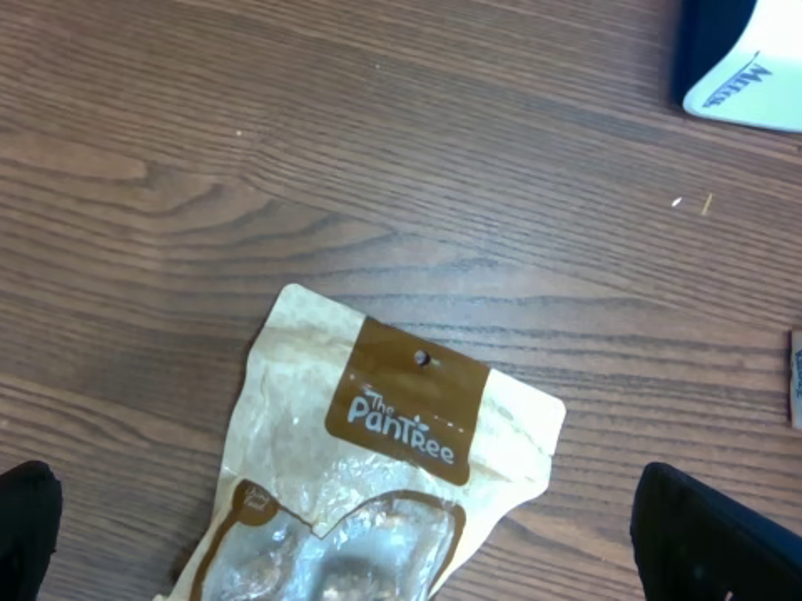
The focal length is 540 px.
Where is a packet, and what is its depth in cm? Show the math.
Position in the image: (391, 441)
Endpoints: (226, 442), (484, 540)
Span in the image = sqrt((484 - 226)**2 + (540 - 442)**2) = 276 px
Real span ~ 13.8 cm
Depth = focal length * real span / span in the image = 540 * 13.8 / 276 = 27.0 cm
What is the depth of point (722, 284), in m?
0.289
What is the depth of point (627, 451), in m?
0.281
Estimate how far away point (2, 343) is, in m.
0.275
